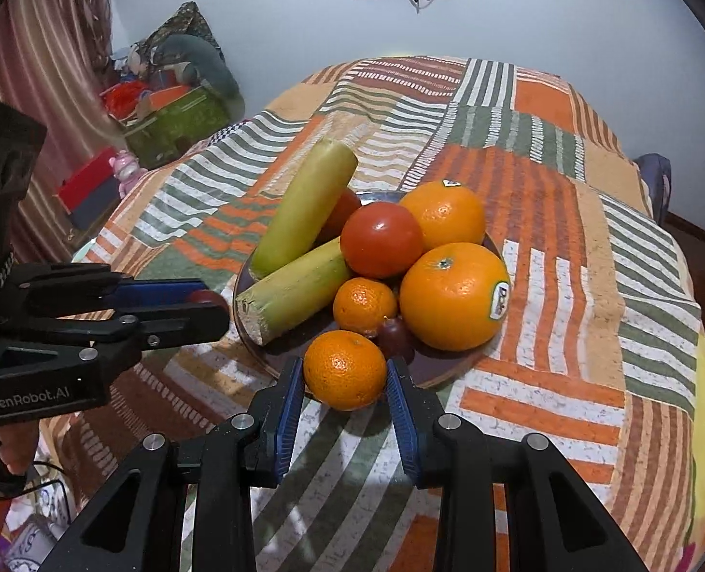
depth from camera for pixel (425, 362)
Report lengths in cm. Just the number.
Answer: 15.9
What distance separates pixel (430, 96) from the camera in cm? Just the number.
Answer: 41.8
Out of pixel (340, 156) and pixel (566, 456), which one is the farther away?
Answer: pixel (340, 156)
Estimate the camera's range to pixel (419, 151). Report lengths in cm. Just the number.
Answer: 32.8
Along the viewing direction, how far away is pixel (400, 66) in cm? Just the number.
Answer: 45.4
